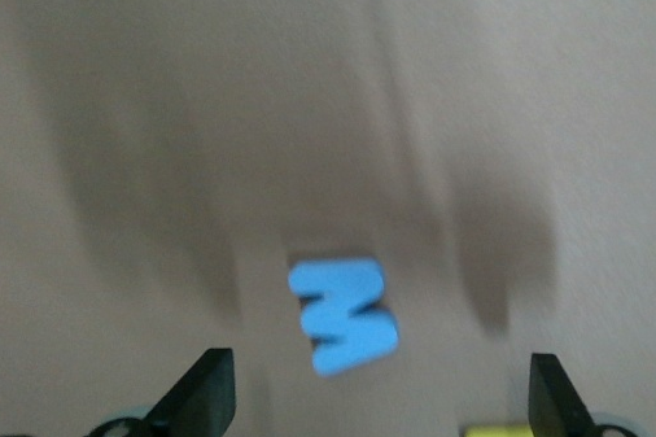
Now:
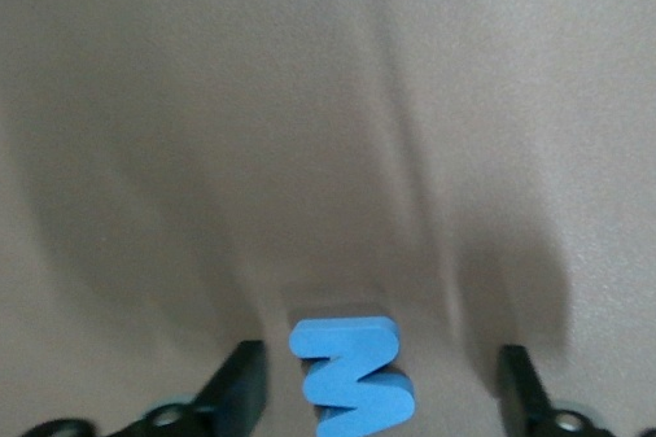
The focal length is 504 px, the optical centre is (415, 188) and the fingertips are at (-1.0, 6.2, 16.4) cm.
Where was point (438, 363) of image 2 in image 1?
[420, 301]
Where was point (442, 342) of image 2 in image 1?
[425, 283]
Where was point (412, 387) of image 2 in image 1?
[396, 322]
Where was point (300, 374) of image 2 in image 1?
[297, 309]
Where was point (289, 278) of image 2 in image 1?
[287, 224]
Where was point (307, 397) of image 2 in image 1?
[304, 331]
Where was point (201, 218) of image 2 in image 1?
[206, 171]
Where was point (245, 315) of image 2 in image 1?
[247, 257]
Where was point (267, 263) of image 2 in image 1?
[266, 211]
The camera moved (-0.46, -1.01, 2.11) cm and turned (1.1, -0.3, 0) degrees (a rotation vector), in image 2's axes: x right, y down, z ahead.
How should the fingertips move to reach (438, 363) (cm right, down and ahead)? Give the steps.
In image 1: (420, 301)
Lens distortion: small
Corrected for the turn = (420, 301) rotated by (-1.1, 0.3, 0) degrees = (423, 311)
Shift in y = 311 - 363 = -52 px
Pixels from centre = 311 - 188 = 123 px
Depth = (focal length * move down - pixels from centre * move ahead) / shift = (504 * (-1.01) - 123 * 2.11) / (-52) = (-509.04 - 259.53) / (-52) = -768.57 / (-52) = 14.8 cm
Right of the camera = (x - centre x) * depth / focal length = (438 - 415) * 14.8 / 504 = 0.7 cm
Down from the camera = (y - centre y) * depth / focal length = (363 - 188) * 14.8 / 504 = 5.1 cm
Offset = (right, down, depth) - fingertips = (0.7, 5.1, 14.8) - (-1.0, 6.2, 16.4) = (1.7, -1.1, -1.6) cm
Between the fingers? maybe
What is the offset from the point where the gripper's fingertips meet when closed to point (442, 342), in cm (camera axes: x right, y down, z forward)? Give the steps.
In image 1: (425, 283)
Lens distortion: small
Corrected for the turn = (425, 283) rotated by (-1.1, 0.3, 0) degrees = (428, 293)
Shift in y = 293 - 342 = -49 px
Pixels from centre = 293 - 188 = 105 px
Depth = (focal length * move down - pixels from centre * move ahead) / shift = (504 * (-1.01) - 105 * 2.11) / (-49) = (-509.04 - 221.55) / (-49) = -730.59 / (-49) = 14.9 cm
Right of the camera = (x - centre x) * depth / focal length = (442 - 415) * 14.9 / 504 = 0.8 cm
Down from the camera = (y - centre y) * depth / focal length = (342 - 188) * 14.9 / 504 = 4.6 cm
Offset = (right, down, depth) - fingertips = (0.8, 4.6, 14.9) - (-1.0, 6.2, 16.4) = (1.8, -1.6, -1.5) cm
Between the fingers? maybe
